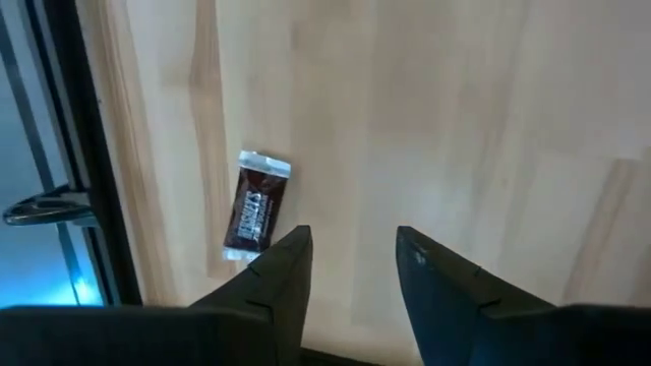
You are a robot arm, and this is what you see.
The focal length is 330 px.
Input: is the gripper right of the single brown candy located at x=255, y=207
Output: yep
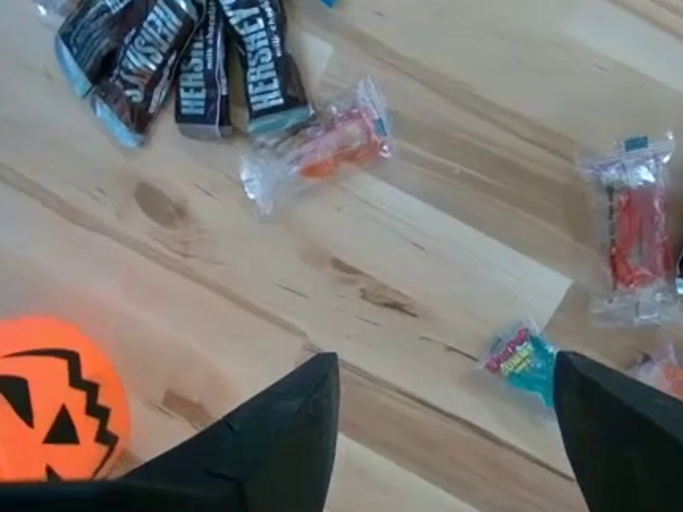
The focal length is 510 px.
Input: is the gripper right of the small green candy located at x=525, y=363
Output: nope
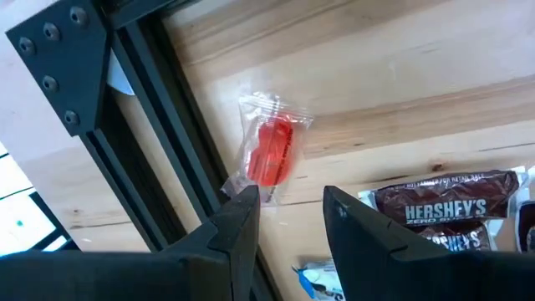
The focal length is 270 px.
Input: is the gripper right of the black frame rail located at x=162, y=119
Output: yep
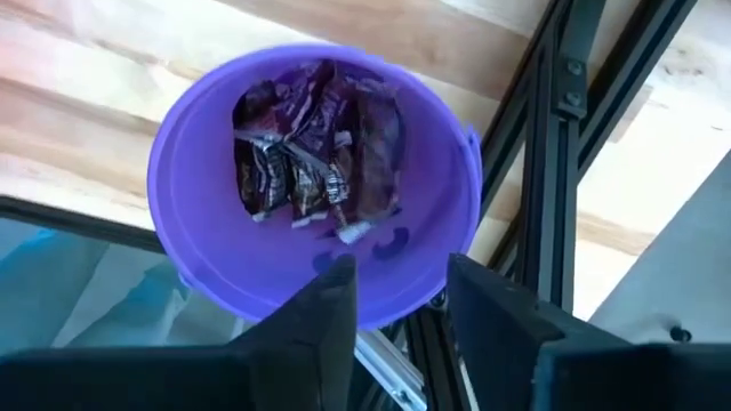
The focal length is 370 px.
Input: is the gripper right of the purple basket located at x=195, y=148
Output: yep
